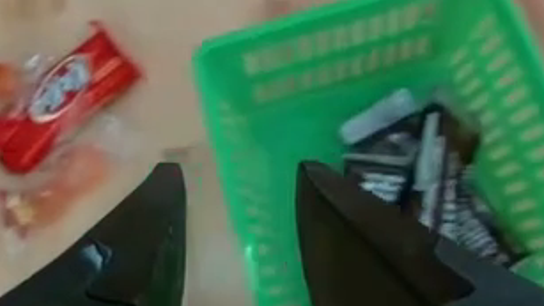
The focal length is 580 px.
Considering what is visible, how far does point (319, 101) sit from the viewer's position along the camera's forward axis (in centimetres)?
25.5

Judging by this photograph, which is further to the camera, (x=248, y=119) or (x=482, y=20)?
(x=248, y=119)

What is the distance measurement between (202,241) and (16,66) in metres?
0.126

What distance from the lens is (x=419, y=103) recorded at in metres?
0.251

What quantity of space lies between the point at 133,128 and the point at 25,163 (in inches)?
2.00

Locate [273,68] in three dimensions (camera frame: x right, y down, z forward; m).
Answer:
(0.000, -0.034, 0.229)

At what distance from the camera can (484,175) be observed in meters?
0.244

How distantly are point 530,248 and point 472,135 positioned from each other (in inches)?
1.86

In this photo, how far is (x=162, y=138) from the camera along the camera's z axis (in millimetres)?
260

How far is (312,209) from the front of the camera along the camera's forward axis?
9.7 cm

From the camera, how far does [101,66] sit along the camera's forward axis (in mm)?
256

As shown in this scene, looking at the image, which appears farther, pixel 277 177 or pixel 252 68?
pixel 277 177

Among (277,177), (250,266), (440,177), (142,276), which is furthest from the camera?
(277,177)

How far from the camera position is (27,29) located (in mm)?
278

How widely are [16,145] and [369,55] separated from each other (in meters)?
0.159

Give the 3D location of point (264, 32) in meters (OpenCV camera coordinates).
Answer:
(-0.003, -0.044, 0.207)

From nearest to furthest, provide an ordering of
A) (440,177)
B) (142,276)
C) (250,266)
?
(142,276), (250,266), (440,177)

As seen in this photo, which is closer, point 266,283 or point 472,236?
point 266,283

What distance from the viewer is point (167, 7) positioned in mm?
275

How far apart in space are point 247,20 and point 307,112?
2.16 inches

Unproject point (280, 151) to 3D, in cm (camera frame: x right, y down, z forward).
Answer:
(0.3, -0.1, 25.2)

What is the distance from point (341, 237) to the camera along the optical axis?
0.285 feet

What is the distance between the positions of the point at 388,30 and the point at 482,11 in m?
0.033
